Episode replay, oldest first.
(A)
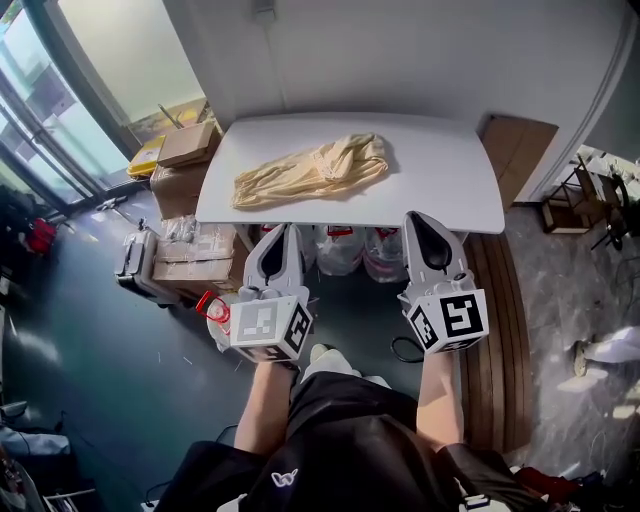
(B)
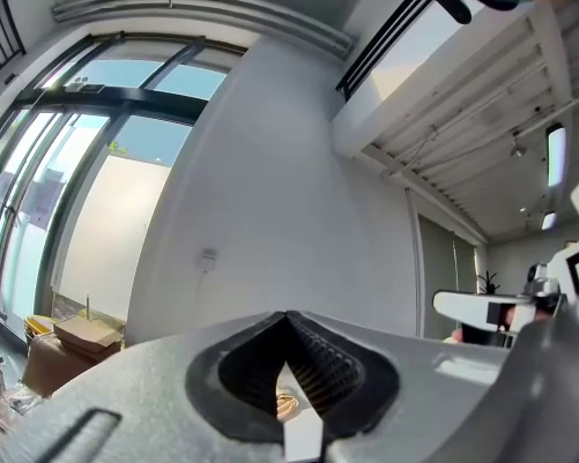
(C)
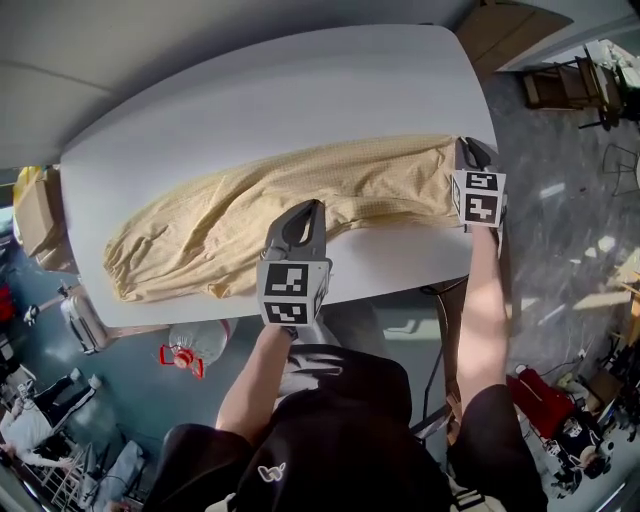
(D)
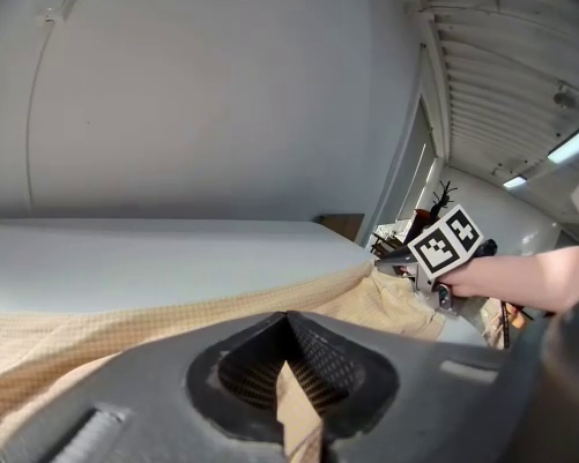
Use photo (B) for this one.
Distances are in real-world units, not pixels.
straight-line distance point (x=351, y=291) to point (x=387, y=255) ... 55.7 cm
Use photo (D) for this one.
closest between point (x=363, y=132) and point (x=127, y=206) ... point (x=127, y=206)
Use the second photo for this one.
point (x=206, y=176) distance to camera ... 101.7 cm
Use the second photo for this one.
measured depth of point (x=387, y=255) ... 148.3 cm
